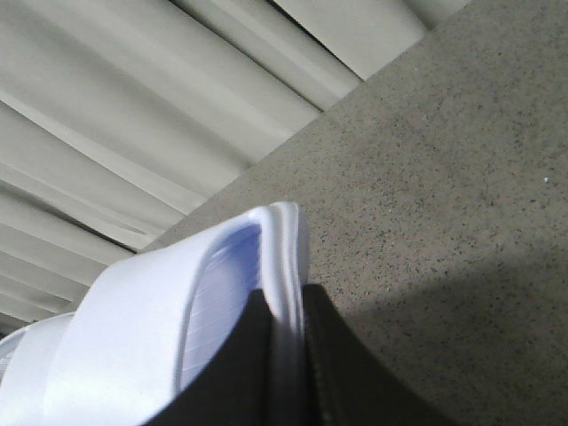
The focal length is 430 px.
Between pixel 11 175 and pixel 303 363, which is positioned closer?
pixel 303 363

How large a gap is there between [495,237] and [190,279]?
226 millimetres

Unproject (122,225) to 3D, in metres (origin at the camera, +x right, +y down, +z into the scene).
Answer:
(-0.337, 0.045, 0.892)

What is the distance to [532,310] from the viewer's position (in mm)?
252

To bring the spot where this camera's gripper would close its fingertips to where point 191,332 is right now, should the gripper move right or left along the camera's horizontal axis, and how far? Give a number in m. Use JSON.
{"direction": "left", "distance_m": 0.036}

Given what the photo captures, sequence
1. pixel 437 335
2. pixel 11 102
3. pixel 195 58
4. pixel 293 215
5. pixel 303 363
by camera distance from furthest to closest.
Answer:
pixel 11 102
pixel 195 58
pixel 437 335
pixel 293 215
pixel 303 363

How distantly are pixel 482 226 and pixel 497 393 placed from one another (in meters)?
0.111

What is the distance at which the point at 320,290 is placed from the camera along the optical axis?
111 millimetres

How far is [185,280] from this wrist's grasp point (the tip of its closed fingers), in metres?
0.050

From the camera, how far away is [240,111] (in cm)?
62.9

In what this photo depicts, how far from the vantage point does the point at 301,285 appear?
0.109 metres

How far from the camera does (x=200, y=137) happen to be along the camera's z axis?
2.275 feet

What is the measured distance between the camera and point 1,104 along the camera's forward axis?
2.224 feet

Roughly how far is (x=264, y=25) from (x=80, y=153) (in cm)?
42.4

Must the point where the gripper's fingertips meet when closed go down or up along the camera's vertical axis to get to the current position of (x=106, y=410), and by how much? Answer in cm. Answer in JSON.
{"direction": "down", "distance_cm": 3.7}

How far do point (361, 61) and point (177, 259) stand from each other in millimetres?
443

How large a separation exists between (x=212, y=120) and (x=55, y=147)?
0.282 metres

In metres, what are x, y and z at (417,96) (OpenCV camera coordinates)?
(0.134, -0.111, 0.448)

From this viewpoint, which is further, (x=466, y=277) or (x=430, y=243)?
(x=430, y=243)

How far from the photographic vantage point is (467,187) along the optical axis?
335 mm

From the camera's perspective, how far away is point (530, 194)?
290 millimetres

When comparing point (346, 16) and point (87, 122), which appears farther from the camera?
point (87, 122)

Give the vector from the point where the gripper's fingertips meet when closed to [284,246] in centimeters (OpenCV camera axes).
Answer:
(-0.2, -2.0, 0.1)

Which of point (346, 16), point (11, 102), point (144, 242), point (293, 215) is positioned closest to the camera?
point (293, 215)

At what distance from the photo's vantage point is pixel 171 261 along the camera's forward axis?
6.45 inches

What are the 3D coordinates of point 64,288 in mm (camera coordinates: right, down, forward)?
(-541, 206, 1061)

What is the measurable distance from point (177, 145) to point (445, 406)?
55.2cm
